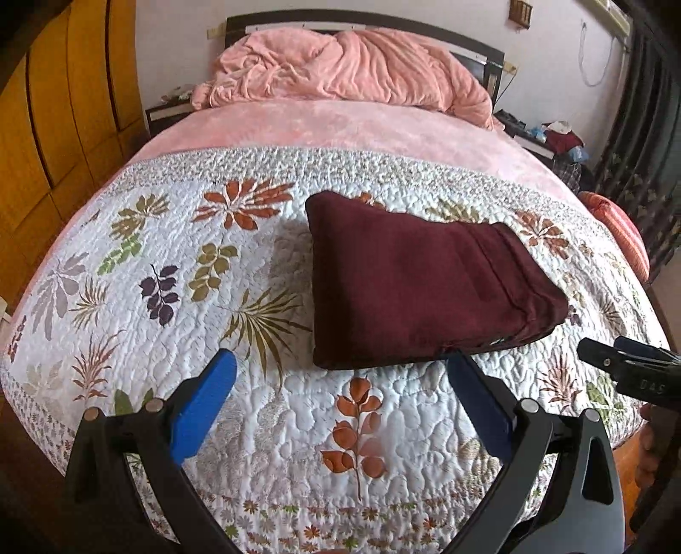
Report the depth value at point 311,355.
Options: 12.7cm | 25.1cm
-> 25.1cm
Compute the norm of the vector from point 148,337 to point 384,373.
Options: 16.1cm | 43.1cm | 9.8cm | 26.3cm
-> 26.3cm
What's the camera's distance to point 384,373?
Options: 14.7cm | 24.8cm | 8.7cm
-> 24.8cm
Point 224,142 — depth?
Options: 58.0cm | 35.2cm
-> 58.0cm
